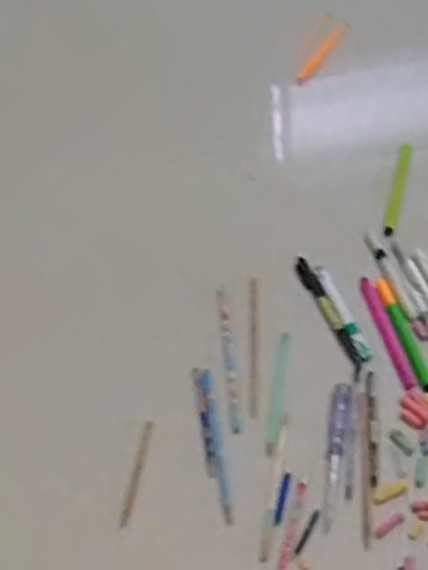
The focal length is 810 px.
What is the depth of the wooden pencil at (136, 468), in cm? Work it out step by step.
Edge pixels: (150, 421), (122, 528)
Actual size across the view: about 11.2 cm
Size in pixels = sqrt((150 - 122)^2 + (528 - 421)^2) = 111 px
Distance from the camera = focal length * actual size / size in pixels = 810 * 11.2 / 111 = 81.7 cm
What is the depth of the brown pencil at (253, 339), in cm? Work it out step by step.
Edge pixels: (254, 278), (254, 418)
Actual size across the view: about 15.4 cm
Size in pixels = 418 - 278 = 140 px
Distance from the camera = focal length * actual size / size in pixels = 810 * 15.4 / 140 = 89.1 cm
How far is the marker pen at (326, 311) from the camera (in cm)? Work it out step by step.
Edge pixels: (295, 258), (362, 365)
Actual size across the view: about 14.2 cm
Size in pixels = sqrt((362 - 295)^2 + (365 - 258)^2) = 126 px
Distance from the camera = focal length * actual size / size in pixels = 810 * 14.2 / 126 = 91.3 cm
